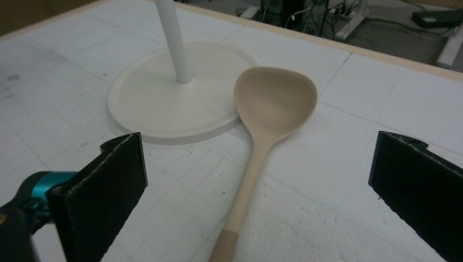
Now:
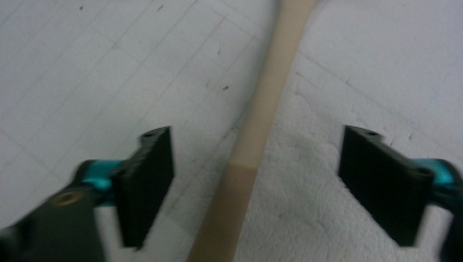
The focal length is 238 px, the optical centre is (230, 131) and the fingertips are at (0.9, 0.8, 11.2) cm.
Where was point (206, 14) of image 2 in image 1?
[214, 155]
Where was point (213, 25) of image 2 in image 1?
[217, 161]
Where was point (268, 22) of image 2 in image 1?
[247, 158]
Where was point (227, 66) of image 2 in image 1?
[224, 181]
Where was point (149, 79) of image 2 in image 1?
[180, 189]
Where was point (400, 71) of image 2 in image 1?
[323, 181]
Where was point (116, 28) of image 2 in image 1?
[166, 163]
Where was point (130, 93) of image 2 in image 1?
[169, 196]
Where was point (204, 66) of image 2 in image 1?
[212, 181]
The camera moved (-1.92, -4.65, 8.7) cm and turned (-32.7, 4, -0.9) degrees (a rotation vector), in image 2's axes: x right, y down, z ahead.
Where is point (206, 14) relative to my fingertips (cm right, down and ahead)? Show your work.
Match in image 1: (214, 155)
Lens distortion: small, but the point shifts too little to triangulate reliably
Depth: about 12.8 cm
Right of the camera = (x - centre x) * depth / focal length = (206 - 230) * 12.8 / 238 = -1.3 cm
Down from the camera = (y - centre y) * depth / focal length = (14 - 131) * 12.8 / 238 = -6.3 cm
Offset = (right, down, depth) - fingertips = (-1.3, -6.3, 12.8) - (0.9, 0.8, 11.2) = (-2.2, -7.1, 1.6) cm
Between the fingers? no
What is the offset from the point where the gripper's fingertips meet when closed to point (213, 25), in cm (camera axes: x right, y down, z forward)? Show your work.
Match in image 1: (217, 161)
Lens distortion: small
With the camera's turn undone = (217, 161) rotated by (32.7, -4, 0.9) degrees = (198, 17)
Parallax in x = 198 - 213 = -15 px
Pixels from centre = 198 - 230 = -32 px
Depth = (focal length * move right - pixels from centre * move ahead) / parallax = (238 * (-1.92) - (-32) * 8.7) / (-15) = (-456.96 - (-278.4)) / (-15) = -178.56 / (-15) = 11.9 cm
Right of the camera = (x - centre x) * depth / focal length = (213 - 230) * 11.9 / 238 = -0.9 cm
Down from the camera = (y - centre y) * depth / focal length = (25 - 131) * 11.9 / 238 = -5.3 cm
Offset = (right, down, depth) - fingertips = (-0.9, -5.3, 11.9) - (0.9, 0.8, 11.2) = (-1.8, -6.1, 0.7) cm
Between the fingers? no
